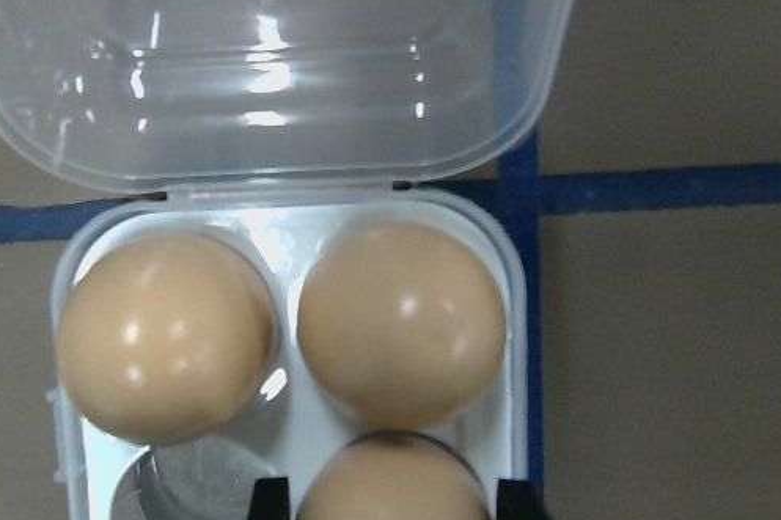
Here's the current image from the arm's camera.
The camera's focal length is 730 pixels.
Question: What would you say the width of the brown egg @ (165, 324) is? Roughly is fine.
Answer: 42 mm.

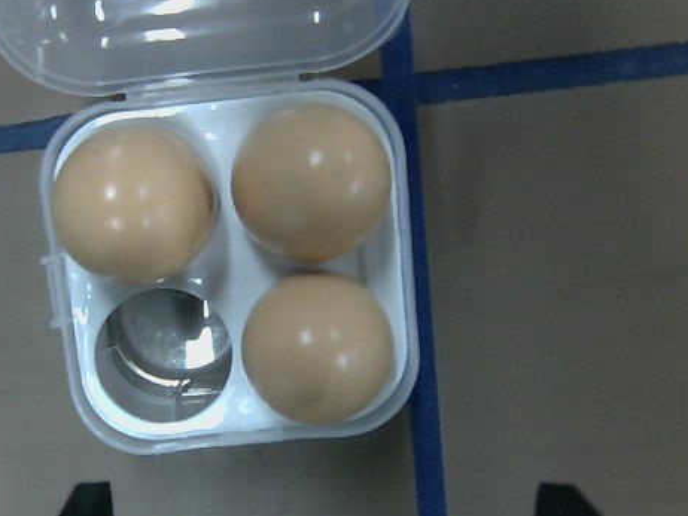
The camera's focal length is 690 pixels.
Question: What would you say the width of the egg tray @ (233, 272) is? Roughly is fine.
Answer: 102 mm.

